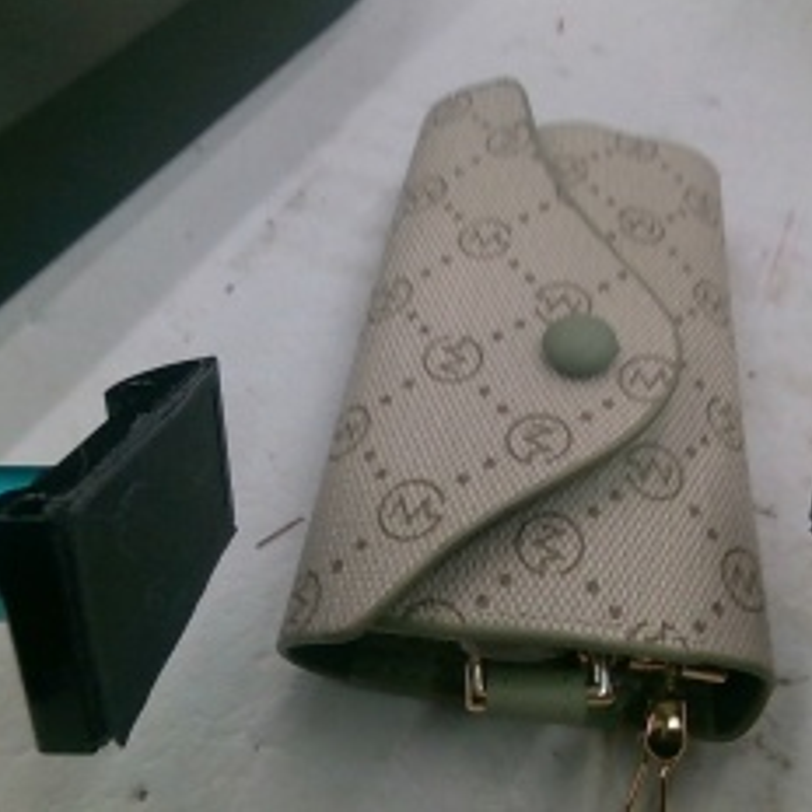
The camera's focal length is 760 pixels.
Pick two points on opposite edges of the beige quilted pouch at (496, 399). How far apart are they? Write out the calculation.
Actual size ≈ 5.9 cm
Endpoints: (357, 361), (742, 466)
Size in pixels = sqrt((742 - 357)^2 + (466 - 361)^2) = 399 px
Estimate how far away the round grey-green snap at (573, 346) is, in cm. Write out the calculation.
Actual size ≈ 1.0 cm
Endpoints: (544, 346), (617, 346)
Size in pixels = 617 - 544 = 73 px
Depth = focal length * actual size / size in pixels = 760 * 1.0 / 73 = 10.4 cm
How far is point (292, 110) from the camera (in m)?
0.18
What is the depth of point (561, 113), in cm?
18.7
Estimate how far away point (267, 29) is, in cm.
17.6
